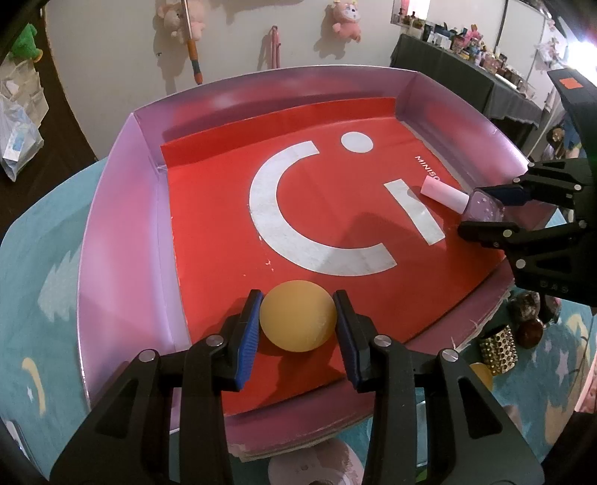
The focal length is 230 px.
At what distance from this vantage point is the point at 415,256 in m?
0.14

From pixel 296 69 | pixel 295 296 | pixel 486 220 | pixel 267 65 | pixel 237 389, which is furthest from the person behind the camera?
pixel 267 65

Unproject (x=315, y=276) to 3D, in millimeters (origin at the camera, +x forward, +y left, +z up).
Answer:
(137, -11, -23)

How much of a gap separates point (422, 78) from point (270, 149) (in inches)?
8.14

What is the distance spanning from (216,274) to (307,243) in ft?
0.20

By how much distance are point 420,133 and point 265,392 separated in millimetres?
298

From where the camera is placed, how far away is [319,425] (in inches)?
2.75

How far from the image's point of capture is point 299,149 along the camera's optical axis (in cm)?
19.8

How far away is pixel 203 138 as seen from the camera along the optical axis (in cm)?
17.5

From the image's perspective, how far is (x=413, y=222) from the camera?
160 mm

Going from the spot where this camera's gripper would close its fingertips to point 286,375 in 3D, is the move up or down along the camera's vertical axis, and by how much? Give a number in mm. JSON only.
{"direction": "down", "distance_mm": 35}

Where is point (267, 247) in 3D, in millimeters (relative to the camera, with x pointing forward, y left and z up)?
(147, 19, -6)

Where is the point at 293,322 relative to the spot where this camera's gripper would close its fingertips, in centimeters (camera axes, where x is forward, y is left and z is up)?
(-2.9, 0.1, -0.4)

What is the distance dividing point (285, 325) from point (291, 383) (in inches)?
1.31

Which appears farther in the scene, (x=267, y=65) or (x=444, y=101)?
(x=267, y=65)

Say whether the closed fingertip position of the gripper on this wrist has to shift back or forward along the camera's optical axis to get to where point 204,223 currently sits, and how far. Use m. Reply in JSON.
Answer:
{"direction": "forward", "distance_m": 0.025}

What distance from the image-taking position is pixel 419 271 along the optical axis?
0.14 m

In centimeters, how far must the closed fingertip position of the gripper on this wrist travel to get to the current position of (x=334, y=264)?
3.2

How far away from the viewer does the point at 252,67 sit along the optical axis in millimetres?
881

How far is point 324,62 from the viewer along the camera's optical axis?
3.160 feet

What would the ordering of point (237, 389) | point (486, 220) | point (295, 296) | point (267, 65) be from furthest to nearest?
point (267, 65)
point (486, 220)
point (295, 296)
point (237, 389)

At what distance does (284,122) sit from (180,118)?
0.312ft

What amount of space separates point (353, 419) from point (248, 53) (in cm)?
121.5

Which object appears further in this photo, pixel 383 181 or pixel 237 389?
pixel 383 181

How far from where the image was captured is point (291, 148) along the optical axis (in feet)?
0.65

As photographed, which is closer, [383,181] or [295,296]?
[295,296]

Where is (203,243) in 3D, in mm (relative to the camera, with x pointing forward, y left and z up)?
(147, 62, -3)
